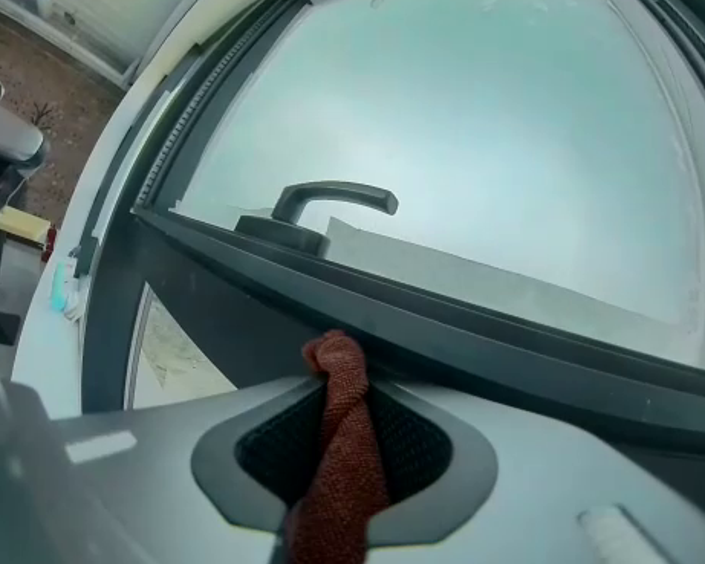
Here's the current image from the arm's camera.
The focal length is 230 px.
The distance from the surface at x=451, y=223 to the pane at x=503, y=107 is 0.137 m.
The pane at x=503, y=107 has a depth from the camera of 0.162 m.
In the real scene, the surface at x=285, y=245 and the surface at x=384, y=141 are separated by 0.148 m, point to point.
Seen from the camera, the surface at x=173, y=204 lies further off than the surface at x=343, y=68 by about 0.128 m.
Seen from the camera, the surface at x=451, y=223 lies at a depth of 0.170 m.
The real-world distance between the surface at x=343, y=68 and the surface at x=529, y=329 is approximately 0.413 m.
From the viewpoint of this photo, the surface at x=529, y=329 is 0.086 m away.
